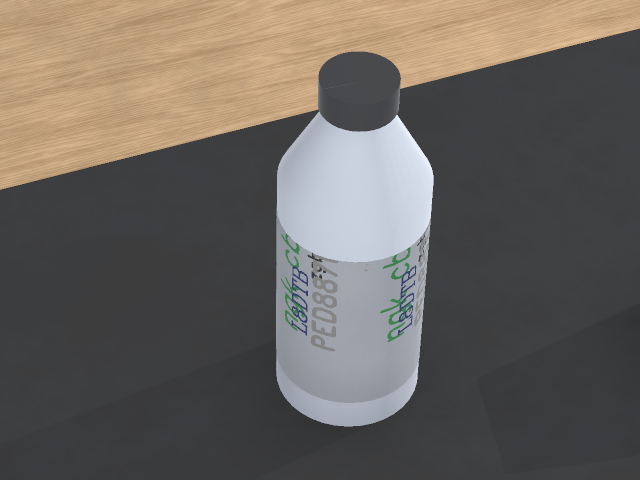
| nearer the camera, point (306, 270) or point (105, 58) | Point (306, 270) |
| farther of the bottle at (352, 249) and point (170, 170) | Point (170, 170) |
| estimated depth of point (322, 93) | 691 millimeters |
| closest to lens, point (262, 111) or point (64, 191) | Point (64, 191) |
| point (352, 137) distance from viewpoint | 698 millimeters |
